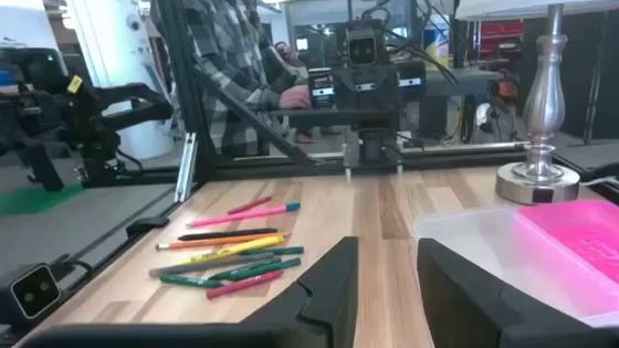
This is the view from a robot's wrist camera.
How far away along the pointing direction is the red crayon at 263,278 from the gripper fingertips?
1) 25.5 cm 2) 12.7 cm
1)
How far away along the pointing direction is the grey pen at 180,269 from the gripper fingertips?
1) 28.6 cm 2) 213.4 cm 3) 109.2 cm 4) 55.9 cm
1)
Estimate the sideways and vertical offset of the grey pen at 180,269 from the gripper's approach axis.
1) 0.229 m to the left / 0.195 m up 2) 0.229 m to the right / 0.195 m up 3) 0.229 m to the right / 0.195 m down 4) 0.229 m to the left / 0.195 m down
4)
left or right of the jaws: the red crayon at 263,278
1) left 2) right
1)
